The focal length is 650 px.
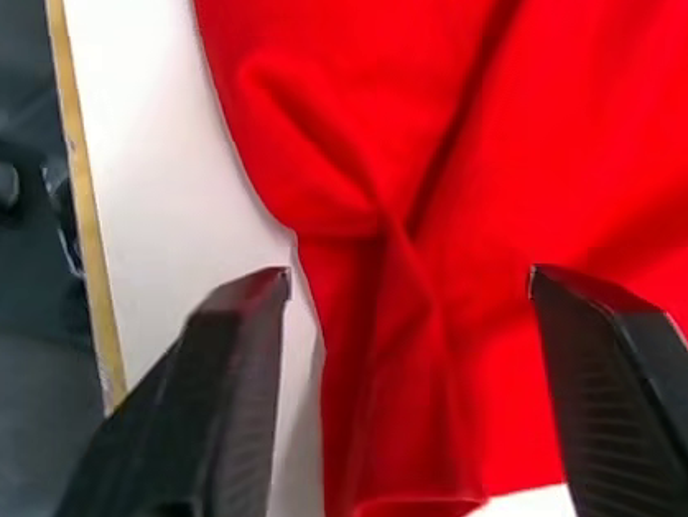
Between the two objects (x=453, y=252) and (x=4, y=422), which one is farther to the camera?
(x=4, y=422)

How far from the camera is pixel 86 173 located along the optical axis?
144 mm

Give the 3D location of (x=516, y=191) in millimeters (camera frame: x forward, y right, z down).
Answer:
(133, 36, -14)

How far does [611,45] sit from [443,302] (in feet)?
0.264

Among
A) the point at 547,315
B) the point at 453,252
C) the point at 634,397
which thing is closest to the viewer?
the point at 634,397

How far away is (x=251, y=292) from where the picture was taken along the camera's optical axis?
8.5 cm

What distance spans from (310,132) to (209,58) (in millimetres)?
32

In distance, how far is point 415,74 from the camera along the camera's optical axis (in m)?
0.151

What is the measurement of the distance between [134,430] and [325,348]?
0.218 ft

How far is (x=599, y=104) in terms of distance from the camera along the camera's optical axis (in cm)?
14.4

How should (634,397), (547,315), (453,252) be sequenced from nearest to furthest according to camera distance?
1. (634,397)
2. (547,315)
3. (453,252)

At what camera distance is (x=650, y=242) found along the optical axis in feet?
0.429

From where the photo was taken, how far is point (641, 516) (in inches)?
2.58

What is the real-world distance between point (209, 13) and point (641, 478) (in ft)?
0.452

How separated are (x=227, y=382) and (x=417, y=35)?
0.373 ft

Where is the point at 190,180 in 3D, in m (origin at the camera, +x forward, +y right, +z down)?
(0.143, -0.034, -0.017)

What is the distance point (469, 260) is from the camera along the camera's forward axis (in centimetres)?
12.4

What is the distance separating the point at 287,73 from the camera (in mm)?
145

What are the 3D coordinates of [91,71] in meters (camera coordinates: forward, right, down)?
(0.152, -0.060, -0.044)

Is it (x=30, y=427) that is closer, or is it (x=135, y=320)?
(x=135, y=320)

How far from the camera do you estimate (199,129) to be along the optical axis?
0.147 m

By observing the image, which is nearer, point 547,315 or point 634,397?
point 634,397
